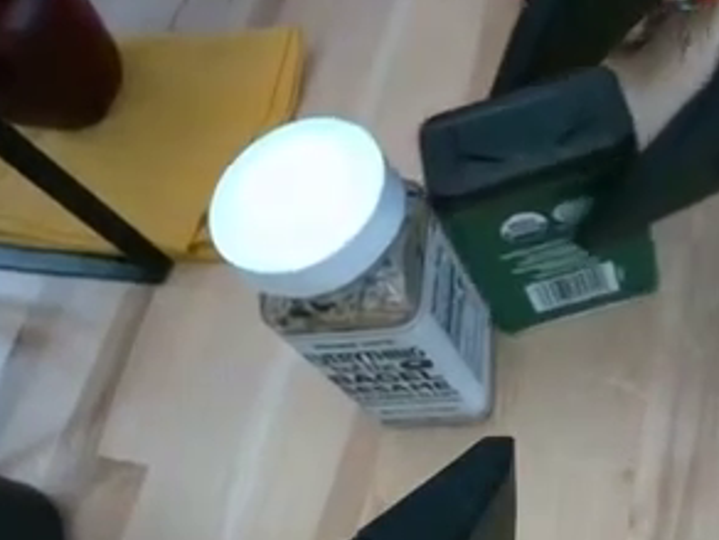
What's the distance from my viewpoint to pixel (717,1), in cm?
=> 31.5
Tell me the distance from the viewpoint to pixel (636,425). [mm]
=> 242
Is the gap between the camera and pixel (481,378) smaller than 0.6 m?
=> yes
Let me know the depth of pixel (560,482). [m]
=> 0.243
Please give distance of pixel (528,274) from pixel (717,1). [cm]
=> 16.5
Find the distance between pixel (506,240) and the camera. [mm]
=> 226
